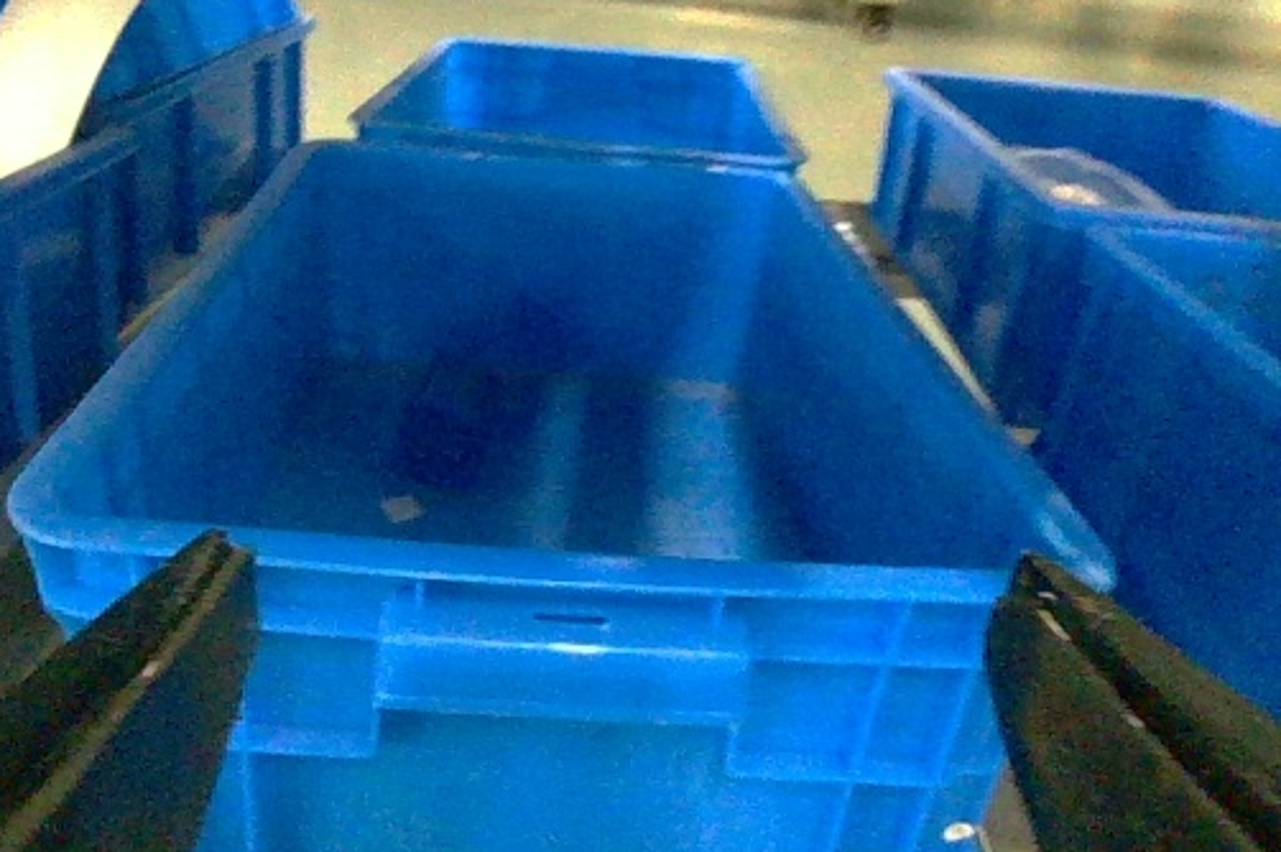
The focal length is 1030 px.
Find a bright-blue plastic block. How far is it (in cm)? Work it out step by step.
Location: (657, 654)
Opposite edges: (13, 518), (1085, 529)
Size in the image = sqrt((1085 - 13)^2 + (529 - 518)^2) = 1072 px
True size ≈ 31.1 cm
Distance = focal length * true size / size in the image = 1030 * 31.1 / 1072 = 29.9 cm
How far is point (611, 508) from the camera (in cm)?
59.7
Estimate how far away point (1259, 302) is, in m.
0.640
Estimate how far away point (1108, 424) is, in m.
0.576
